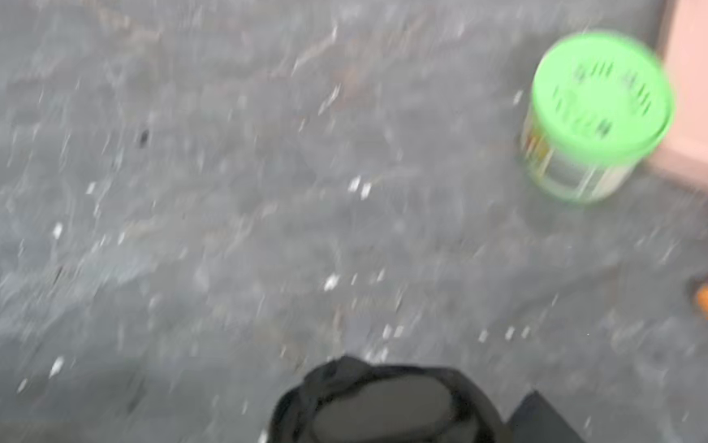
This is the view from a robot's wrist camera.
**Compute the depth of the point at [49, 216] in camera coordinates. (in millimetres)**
Looks like 319 millimetres.

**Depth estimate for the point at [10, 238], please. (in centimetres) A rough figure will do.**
It's about 32 centimetres away.

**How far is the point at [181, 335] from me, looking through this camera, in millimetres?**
Approximately 286 millimetres.

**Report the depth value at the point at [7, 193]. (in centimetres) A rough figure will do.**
33 centimetres, roughly.

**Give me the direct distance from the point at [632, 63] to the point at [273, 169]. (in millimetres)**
Roughly 200 millimetres in a straight line.

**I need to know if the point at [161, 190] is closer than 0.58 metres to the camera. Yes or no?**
yes

